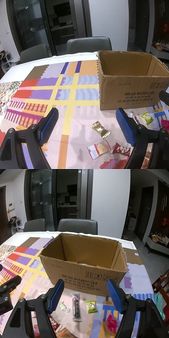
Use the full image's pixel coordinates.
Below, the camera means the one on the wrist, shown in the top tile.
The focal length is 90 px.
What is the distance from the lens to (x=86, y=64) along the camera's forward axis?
529 millimetres

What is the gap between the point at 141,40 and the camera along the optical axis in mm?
2297

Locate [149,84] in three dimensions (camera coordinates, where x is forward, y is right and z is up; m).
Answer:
(0.185, 0.170, -0.001)

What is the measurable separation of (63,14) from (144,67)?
3.70 meters

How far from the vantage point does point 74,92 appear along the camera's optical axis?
0.37m

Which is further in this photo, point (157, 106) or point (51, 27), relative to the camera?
point (51, 27)

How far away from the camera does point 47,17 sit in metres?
1.10

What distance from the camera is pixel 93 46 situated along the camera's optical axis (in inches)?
25.94

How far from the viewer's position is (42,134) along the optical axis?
2.61 inches

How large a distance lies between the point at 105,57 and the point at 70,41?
48.3 cm

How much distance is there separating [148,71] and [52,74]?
50.3 cm

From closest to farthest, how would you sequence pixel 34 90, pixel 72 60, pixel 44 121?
pixel 44 121
pixel 34 90
pixel 72 60

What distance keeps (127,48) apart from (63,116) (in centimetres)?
147.2

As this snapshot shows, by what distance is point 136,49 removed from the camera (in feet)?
7.95

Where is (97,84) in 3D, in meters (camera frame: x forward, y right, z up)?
(0.390, 0.057, 0.002)

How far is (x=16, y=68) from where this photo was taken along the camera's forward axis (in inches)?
27.90

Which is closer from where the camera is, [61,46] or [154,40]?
[154,40]
